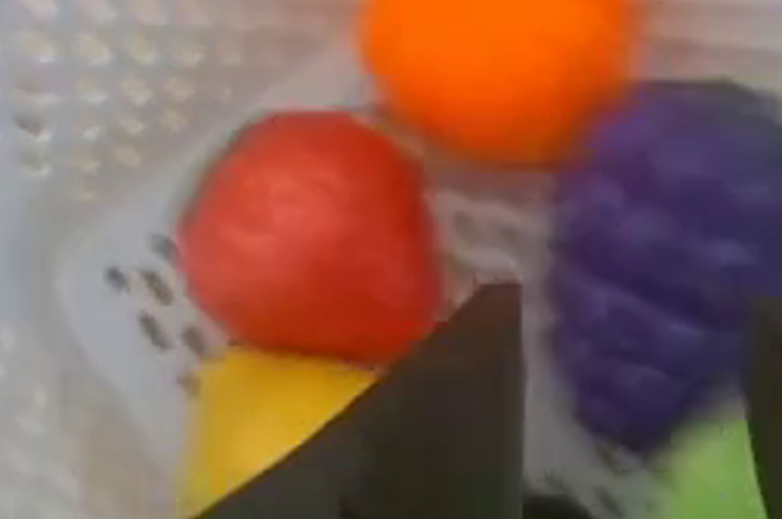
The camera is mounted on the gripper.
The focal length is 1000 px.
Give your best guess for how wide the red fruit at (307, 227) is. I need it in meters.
0.042 meters wide.
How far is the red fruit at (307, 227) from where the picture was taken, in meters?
Approximately 0.159 meters.
